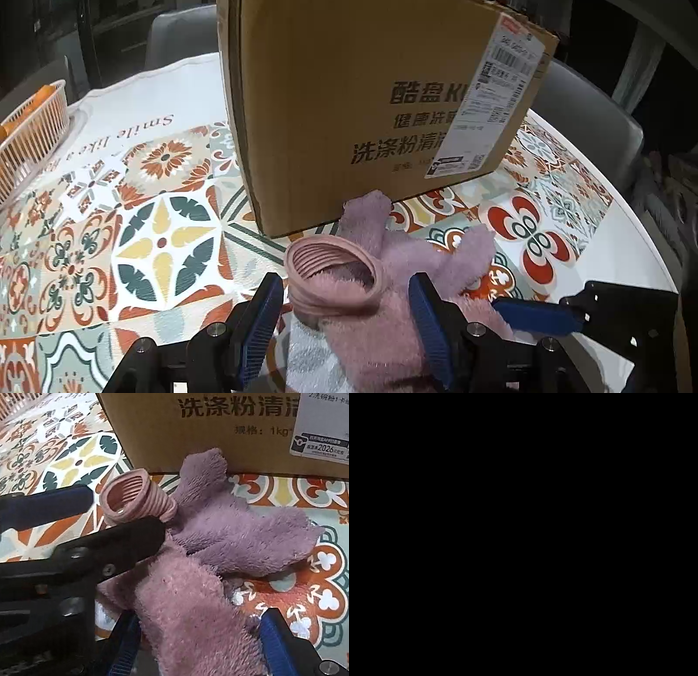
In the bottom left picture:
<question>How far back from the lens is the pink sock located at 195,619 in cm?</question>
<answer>Close to 9.9 centimetres.</answer>
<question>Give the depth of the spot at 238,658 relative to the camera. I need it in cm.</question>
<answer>The camera is 9.5 centimetres from the spot at 238,658.</answer>
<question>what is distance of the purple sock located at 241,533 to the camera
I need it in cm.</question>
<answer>It's 13.2 centimetres away.</answer>
